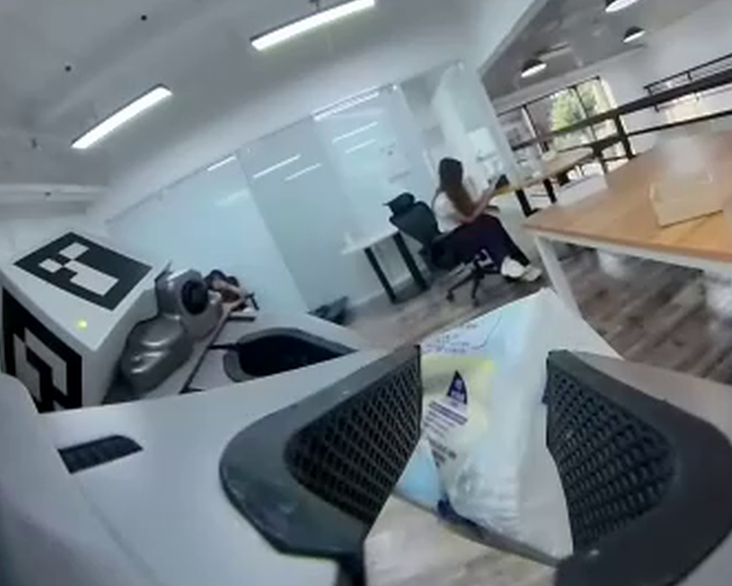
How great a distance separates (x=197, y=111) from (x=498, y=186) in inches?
141.47

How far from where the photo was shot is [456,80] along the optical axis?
343.5 centimetres

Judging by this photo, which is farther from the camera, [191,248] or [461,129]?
[191,248]

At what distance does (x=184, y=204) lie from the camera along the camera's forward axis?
159.43 inches

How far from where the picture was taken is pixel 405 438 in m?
0.102

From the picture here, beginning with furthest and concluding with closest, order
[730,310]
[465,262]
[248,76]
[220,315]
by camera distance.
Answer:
[248,76] > [465,262] > [730,310] > [220,315]

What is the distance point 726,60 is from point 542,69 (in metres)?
3.729

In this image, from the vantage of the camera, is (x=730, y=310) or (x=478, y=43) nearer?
(x=730, y=310)

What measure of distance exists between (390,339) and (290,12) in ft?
11.541

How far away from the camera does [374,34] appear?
125.87 inches

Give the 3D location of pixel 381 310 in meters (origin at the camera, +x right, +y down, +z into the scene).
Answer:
(0.159, 0.190, 3.707)

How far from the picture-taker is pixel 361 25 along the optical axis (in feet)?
10.362

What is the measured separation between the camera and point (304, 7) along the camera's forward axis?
2886mm

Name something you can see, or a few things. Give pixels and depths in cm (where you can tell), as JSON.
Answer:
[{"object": "packet", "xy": [480, 392]}, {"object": "container", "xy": [688, 197], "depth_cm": 49.6}]

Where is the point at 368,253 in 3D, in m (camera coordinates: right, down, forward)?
(0.015, -0.410, 3.609)

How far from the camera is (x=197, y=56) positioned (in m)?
3.208

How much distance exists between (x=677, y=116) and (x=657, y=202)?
773.6 cm

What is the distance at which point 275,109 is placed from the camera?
11.808 feet
